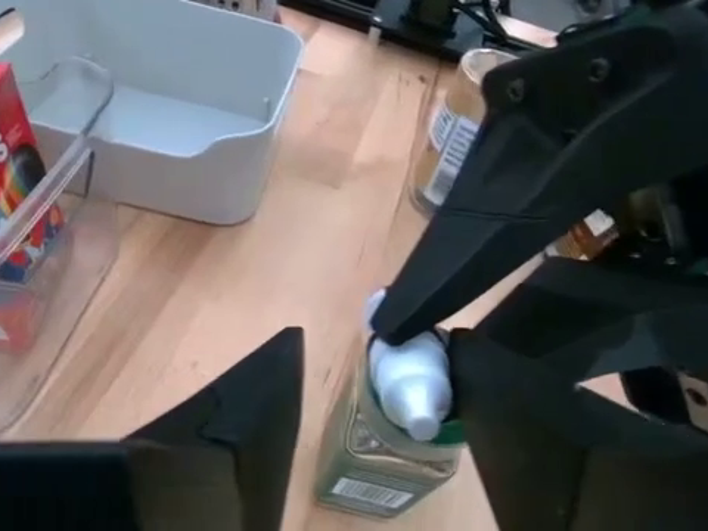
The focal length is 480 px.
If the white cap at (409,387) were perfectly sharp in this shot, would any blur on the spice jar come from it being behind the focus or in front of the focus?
behind the focus
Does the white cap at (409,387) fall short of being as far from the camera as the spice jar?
yes
